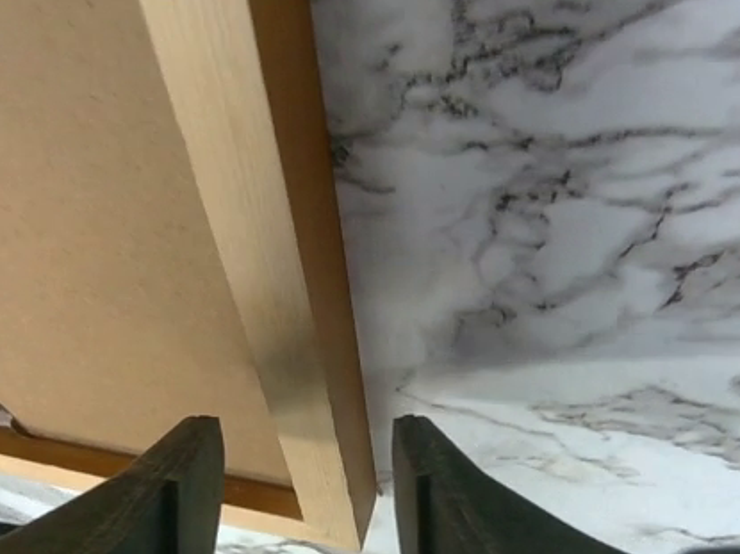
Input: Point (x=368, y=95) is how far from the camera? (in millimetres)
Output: 113 mm.
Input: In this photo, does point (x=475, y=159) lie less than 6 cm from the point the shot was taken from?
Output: No.
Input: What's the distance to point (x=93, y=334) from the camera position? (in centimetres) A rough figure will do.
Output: 17 cm.
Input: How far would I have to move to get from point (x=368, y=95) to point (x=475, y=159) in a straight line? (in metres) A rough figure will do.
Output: 0.02 m.
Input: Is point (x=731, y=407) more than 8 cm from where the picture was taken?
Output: Yes.
